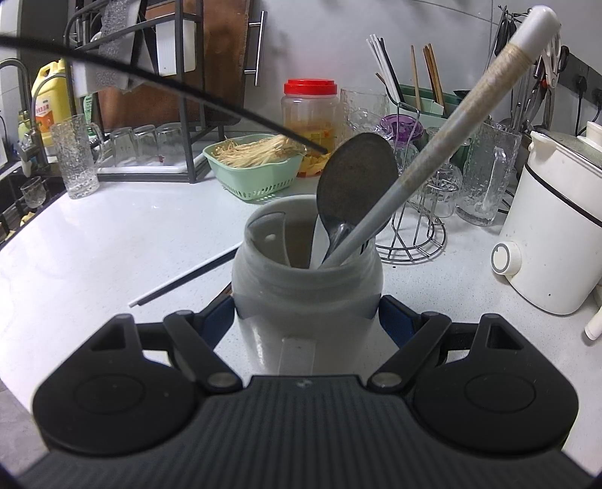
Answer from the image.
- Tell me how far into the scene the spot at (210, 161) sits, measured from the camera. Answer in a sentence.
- Looking through the camera, the spot at (210, 161) is about 38.4 centimeters away.
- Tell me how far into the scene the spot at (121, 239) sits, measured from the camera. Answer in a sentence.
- Looking through the camera, the spot at (121, 239) is about 31.4 centimeters away.
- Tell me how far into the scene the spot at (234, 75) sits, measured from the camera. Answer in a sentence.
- Looking through the camera, the spot at (234, 75) is about 42.8 centimeters away.
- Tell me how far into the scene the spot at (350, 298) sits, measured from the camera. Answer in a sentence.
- Looking through the camera, the spot at (350, 298) is about 10.8 centimeters away.
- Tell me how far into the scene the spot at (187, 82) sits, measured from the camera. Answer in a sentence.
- Looking through the camera, the spot at (187, 82) is about 41.2 centimeters away.
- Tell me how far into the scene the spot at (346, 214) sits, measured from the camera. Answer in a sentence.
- Looking through the camera, the spot at (346, 214) is about 11.1 centimeters away.
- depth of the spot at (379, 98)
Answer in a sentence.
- Looking through the camera, the spot at (379, 98) is about 38.7 centimeters away.
